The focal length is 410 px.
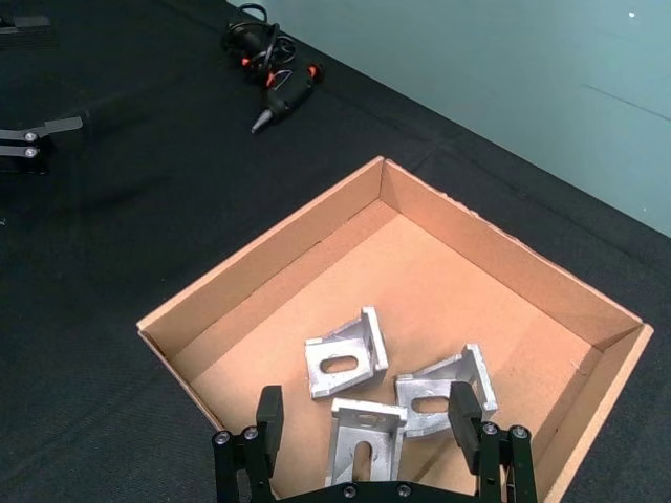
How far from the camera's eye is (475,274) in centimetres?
29.1

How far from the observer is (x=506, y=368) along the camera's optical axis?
249 mm

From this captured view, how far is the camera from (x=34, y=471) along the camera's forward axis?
0.687 feet

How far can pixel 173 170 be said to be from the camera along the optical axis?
34.8 centimetres

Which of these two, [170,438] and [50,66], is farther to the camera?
[50,66]

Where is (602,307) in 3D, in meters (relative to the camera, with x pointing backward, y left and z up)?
(-0.241, -0.158, -0.033)

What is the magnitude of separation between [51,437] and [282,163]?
0.815 ft

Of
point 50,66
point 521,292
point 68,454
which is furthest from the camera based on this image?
point 50,66

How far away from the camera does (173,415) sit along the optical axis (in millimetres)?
228

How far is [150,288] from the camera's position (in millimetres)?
277

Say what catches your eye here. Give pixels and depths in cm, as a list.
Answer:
- box [262, 275]: 27.3 cm

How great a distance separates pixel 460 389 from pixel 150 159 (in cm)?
31.7

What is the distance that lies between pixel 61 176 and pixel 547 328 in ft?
1.27

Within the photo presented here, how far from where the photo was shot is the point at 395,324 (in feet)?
0.87

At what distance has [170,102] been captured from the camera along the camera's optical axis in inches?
16.04

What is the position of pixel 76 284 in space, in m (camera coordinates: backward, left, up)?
(-0.277, 0.175, -0.022)

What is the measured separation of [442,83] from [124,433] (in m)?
0.70

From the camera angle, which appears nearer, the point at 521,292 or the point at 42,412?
the point at 42,412
